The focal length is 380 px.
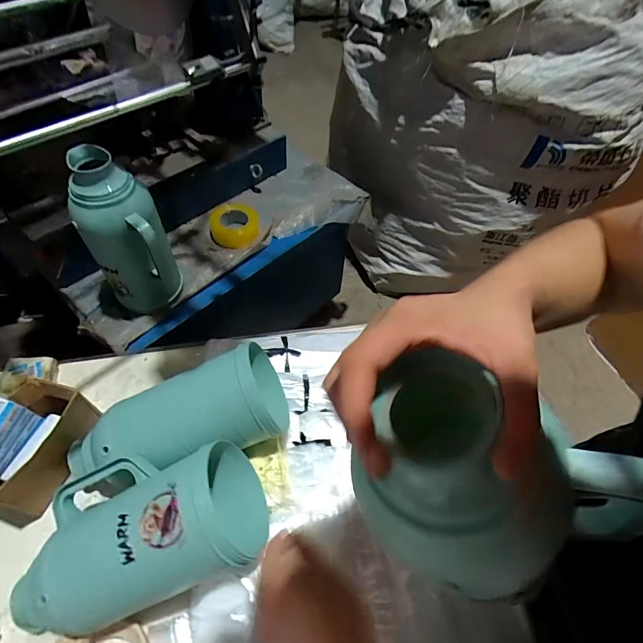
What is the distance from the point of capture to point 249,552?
0.482 metres

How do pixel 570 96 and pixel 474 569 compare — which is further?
pixel 570 96

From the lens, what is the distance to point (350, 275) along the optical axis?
1780mm

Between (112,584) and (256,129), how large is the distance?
116.1cm

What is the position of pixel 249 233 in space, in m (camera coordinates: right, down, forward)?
(-0.193, -0.235, 1.027)

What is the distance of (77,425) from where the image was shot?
66.1cm

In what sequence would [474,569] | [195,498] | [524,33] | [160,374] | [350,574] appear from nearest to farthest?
1. [474,569]
2. [195,498]
3. [350,574]
4. [160,374]
5. [524,33]

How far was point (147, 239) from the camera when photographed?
727 millimetres

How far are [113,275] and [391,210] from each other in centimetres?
105.3

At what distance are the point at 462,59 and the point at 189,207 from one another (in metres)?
0.856

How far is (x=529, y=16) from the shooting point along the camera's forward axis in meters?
0.935

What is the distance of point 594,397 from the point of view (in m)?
1.592

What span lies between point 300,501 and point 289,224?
0.754 meters

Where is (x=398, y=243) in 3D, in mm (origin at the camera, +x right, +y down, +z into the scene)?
(313, -319, 1561)

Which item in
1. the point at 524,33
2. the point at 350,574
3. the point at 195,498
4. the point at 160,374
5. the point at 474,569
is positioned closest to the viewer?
the point at 474,569

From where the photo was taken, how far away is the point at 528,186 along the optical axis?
1.252 meters

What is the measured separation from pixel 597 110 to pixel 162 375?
52.16 inches

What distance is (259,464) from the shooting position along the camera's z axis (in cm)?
63.8

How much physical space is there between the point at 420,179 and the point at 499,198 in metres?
0.270

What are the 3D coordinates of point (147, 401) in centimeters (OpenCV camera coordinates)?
(-28.1, 12.9, 62.2)

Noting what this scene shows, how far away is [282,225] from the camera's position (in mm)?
1091

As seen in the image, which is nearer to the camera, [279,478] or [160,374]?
[279,478]

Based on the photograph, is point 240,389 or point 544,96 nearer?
point 240,389
